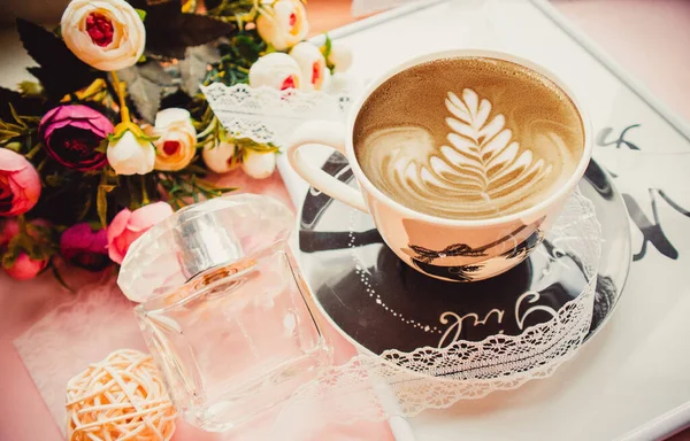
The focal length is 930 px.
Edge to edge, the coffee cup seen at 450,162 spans 90 mm.
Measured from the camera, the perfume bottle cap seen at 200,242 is 412 mm away.
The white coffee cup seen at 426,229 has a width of 103 mm.
